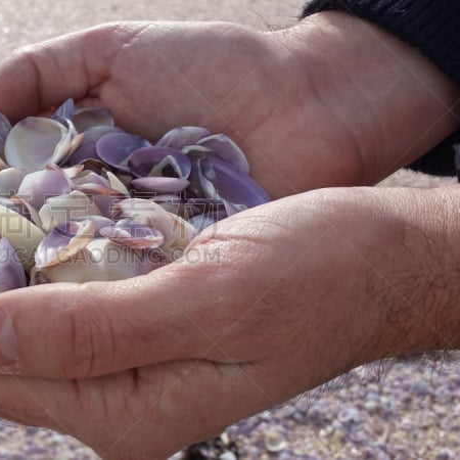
For this photo, is the surface at x=23, y=321 or the surface at x=185, y=53 closer to the camera? the surface at x=23, y=321
Would the surface at x=279, y=182 be farther from the viewpoint than the seashell located at x=102, y=264? (Y/N) Y
Depth of the surface at x=310, y=251 from the viewer? 287 millimetres
Work out how far the surface at x=310, y=251 is from the seashell located at x=102, y=264. 52 millimetres
Can you measure the surface at x=185, y=53 to the surface at x=23, y=321? 130 millimetres
